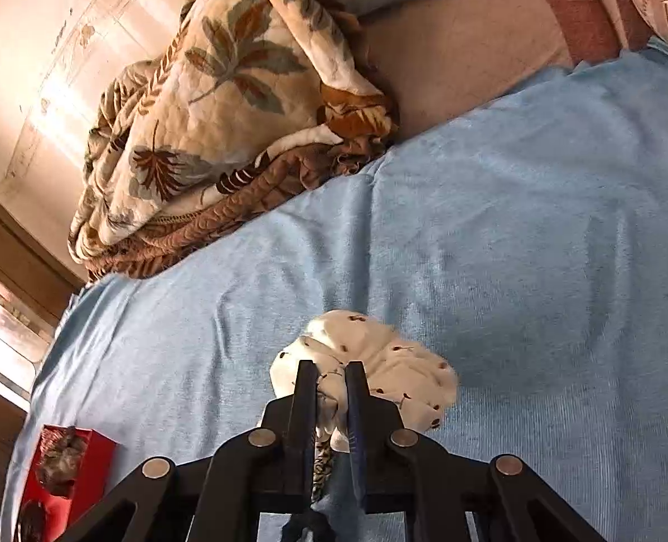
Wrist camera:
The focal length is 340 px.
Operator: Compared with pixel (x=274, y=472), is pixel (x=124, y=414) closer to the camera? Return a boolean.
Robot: False
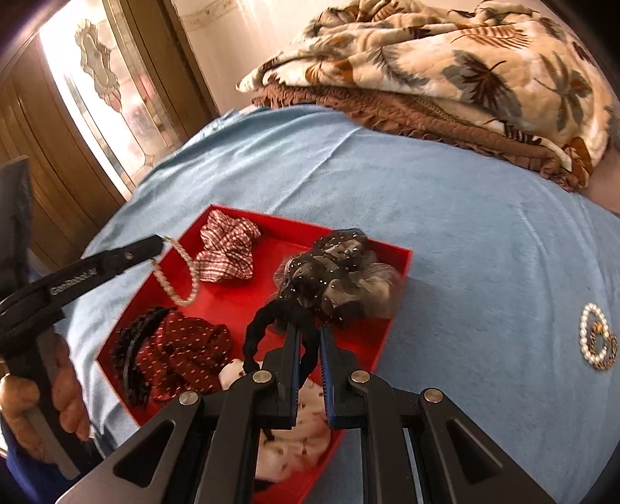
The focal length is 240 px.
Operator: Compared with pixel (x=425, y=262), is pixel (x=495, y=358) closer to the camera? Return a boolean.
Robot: True
